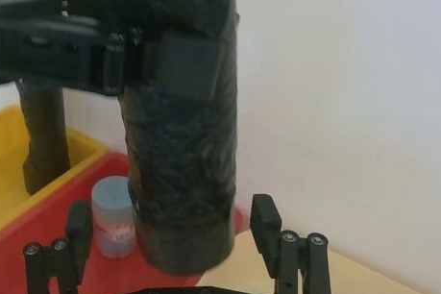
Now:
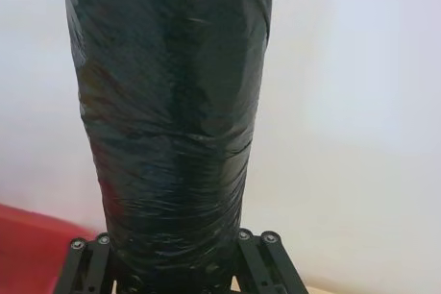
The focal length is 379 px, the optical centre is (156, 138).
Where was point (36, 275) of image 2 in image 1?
hidden
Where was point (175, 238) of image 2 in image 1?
moved
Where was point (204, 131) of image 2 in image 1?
moved
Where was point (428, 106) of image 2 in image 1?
out of view
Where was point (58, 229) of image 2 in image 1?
hidden
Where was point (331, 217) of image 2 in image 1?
out of view
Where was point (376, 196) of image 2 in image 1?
out of view
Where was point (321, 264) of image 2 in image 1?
out of view
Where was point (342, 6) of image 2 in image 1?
out of view
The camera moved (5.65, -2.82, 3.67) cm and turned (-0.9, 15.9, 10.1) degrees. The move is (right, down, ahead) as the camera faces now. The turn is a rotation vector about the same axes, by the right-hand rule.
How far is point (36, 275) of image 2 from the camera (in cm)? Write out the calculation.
Match in image 1: hidden, so can't triangulate
Estimated depth ~ 39.4 cm
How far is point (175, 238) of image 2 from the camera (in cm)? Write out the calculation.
Match in image 1: it moved, so can't triangulate
Estimated depth ~ 10.7 cm
